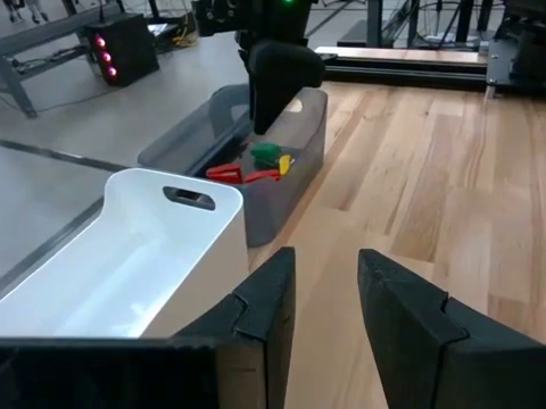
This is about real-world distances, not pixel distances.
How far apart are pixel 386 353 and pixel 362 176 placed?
0.357 metres

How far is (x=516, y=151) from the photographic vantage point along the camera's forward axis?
42.1 cm

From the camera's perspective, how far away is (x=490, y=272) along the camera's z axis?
0.973 ft

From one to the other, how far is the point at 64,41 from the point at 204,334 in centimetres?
411.0

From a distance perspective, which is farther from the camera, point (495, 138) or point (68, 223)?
point (68, 223)

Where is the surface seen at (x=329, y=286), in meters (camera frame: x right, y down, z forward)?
(0.048, 0.070, 0.309)

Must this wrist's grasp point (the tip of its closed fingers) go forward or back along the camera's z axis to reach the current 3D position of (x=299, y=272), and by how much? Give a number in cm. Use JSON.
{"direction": "forward", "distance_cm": 21.8}

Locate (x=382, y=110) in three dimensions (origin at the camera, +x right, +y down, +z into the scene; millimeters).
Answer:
(165, -141, 544)

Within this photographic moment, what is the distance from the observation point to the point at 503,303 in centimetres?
27.2

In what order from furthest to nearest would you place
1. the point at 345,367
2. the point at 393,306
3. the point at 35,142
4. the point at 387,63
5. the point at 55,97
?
the point at 55,97 > the point at 35,142 > the point at 387,63 > the point at 345,367 > the point at 393,306

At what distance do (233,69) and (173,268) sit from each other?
3173mm

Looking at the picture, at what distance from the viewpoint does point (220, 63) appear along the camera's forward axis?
3.454 m

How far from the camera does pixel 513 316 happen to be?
0.263 m

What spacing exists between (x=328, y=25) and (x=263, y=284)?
13.297ft

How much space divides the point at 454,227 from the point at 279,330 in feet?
1.044

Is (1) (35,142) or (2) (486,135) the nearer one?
(2) (486,135)

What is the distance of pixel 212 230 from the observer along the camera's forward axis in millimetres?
334

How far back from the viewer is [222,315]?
0.067 meters

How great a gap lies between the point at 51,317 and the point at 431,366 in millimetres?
313

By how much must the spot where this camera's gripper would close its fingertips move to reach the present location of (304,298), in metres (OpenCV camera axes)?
(0.010, 0.058, 0.195)

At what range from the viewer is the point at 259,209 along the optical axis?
330mm

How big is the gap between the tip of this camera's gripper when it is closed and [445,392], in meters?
0.054

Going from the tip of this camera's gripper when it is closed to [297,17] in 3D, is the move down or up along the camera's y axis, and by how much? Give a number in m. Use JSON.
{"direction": "up", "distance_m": 0.192}

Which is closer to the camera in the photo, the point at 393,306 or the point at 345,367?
the point at 393,306

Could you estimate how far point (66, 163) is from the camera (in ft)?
7.651

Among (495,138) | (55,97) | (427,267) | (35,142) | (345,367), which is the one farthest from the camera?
(55,97)

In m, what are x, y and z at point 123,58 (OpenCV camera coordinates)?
(-1.241, -1.217, 3.140)
